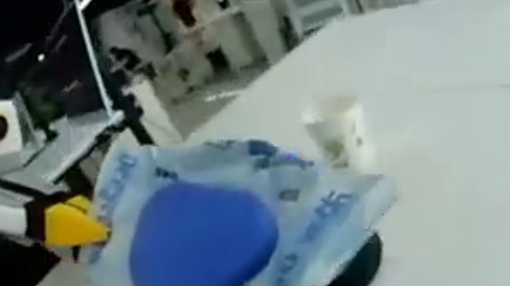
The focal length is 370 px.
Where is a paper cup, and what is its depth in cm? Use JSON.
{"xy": [336, 118], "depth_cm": 39.3}
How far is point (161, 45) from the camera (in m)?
5.259
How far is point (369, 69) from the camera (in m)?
0.686
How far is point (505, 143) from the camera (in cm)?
33.9
